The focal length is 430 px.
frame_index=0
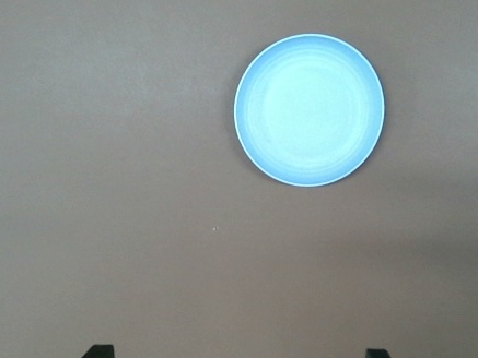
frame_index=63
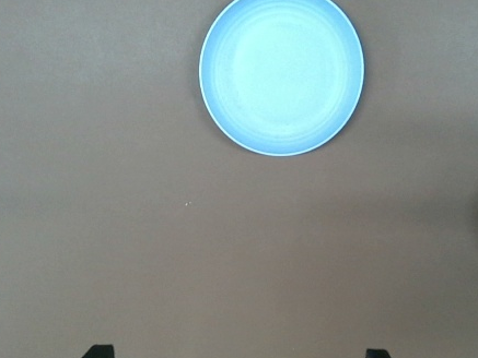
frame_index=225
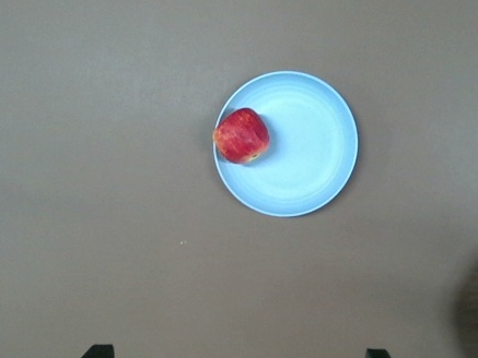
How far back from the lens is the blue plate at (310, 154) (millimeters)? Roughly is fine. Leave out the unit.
601
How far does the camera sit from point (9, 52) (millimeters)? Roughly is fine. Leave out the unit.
672
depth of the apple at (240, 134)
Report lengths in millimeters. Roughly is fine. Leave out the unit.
552
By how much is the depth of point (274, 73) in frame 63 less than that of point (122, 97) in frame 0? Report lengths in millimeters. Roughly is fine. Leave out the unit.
81
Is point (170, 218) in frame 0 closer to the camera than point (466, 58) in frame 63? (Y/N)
N
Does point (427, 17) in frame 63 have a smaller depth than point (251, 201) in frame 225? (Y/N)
Y
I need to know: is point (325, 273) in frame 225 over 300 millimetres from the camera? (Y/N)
Y
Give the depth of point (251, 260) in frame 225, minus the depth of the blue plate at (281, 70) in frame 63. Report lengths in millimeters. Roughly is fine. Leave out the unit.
92
